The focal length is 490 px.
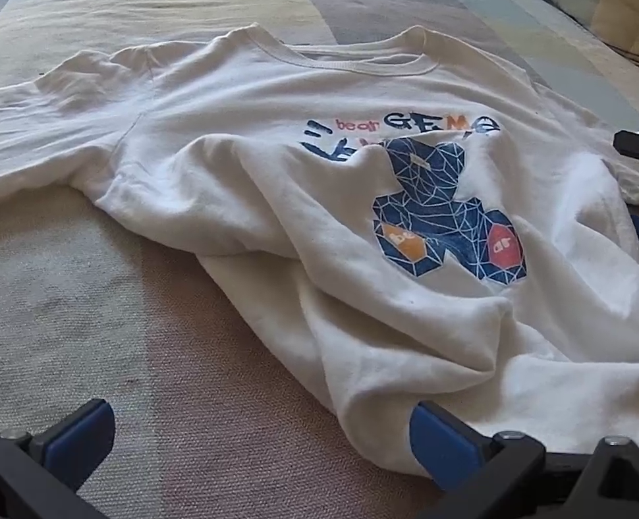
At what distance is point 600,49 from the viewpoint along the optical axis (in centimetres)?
66.1

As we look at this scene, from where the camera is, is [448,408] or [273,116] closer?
[448,408]

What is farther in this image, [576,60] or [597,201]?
[576,60]

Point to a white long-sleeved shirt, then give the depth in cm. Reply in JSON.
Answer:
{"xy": [281, 214], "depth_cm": 19.8}

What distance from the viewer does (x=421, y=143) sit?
1.002 feet

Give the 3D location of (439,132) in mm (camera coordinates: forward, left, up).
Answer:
(312, -80, 84)

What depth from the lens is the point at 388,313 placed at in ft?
0.596

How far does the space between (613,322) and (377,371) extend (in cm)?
13.9

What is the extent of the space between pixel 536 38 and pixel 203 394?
648mm

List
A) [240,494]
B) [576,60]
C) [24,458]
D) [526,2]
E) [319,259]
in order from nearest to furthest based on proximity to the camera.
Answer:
[24,458], [240,494], [319,259], [576,60], [526,2]

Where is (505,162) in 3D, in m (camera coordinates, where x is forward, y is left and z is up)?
(0.308, -0.125, 0.065)

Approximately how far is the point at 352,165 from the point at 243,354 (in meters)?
0.113

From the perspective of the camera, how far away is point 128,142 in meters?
0.264

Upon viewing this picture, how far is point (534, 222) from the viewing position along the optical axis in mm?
287

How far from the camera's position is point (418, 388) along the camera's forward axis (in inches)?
6.56

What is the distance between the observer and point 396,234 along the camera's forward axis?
0.231 metres

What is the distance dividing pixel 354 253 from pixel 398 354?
0.046 meters

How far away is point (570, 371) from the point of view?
17.0 cm
